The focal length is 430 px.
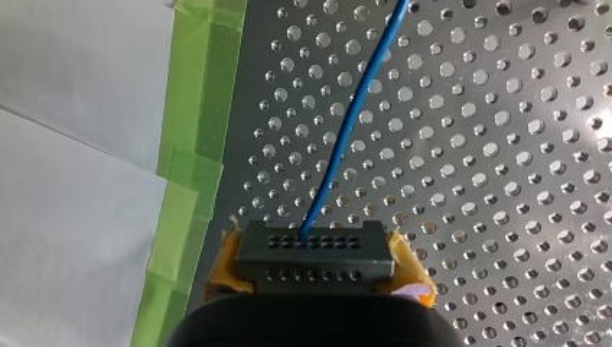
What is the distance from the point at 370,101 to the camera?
0.282 m

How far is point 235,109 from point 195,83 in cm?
3.4

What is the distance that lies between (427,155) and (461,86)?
47mm

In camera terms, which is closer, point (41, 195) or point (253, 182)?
point (253, 182)

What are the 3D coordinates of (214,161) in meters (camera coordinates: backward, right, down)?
(-0.319, -0.069, -0.018)

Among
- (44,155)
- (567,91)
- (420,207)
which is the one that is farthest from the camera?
(44,155)

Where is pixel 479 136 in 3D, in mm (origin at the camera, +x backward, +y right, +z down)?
(-272, 107, -31)

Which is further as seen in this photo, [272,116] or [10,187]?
[10,187]

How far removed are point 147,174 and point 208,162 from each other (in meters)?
0.053

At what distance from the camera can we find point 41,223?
1.249ft

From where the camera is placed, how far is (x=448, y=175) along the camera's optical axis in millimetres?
282

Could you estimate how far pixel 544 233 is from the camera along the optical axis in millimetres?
276

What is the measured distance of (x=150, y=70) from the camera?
31.4cm

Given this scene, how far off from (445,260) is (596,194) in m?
0.099

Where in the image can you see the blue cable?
(354, 114)

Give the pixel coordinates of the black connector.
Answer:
[315,250]

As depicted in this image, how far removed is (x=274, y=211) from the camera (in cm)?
31.7

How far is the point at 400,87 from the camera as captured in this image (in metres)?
0.276

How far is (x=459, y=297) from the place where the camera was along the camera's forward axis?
0.300 metres
